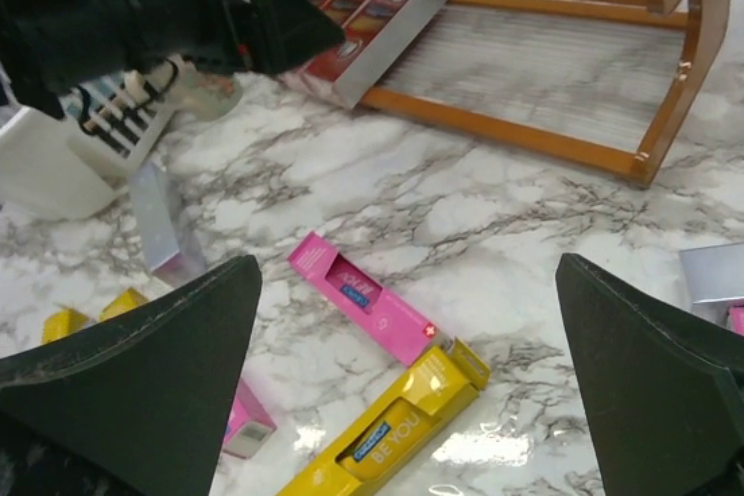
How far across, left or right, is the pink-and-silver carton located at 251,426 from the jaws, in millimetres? 128 mm left to line up with the pink-and-silver carton located at 251,426.
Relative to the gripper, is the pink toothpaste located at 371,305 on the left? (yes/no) Yes.
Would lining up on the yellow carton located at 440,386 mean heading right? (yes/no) Yes.
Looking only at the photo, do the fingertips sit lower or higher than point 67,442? The fingertips are higher in the photo.
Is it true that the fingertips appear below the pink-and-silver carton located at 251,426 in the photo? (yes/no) No.
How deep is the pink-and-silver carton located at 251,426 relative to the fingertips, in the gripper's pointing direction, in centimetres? About 4.5 cm, forward only.
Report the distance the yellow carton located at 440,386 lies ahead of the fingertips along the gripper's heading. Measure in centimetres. Something like 5.3 cm.
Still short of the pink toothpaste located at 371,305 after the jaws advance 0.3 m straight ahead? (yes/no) No.
